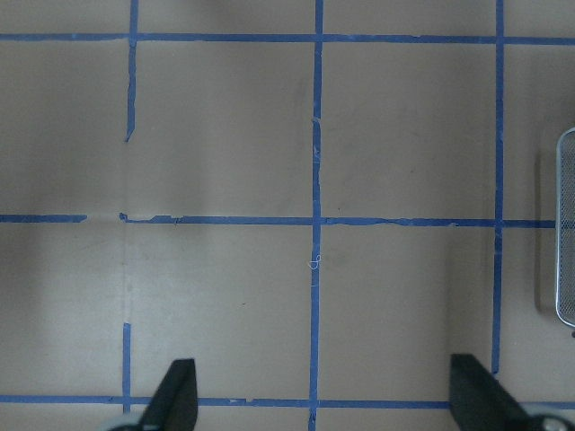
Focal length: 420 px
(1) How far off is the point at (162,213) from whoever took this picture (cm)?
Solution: 54.6 centimetres
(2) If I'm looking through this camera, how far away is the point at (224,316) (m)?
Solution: 0.547 metres
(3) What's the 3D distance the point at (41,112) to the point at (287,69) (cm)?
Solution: 32.7 centimetres
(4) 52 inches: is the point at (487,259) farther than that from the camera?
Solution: No
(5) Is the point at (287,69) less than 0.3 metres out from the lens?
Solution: No
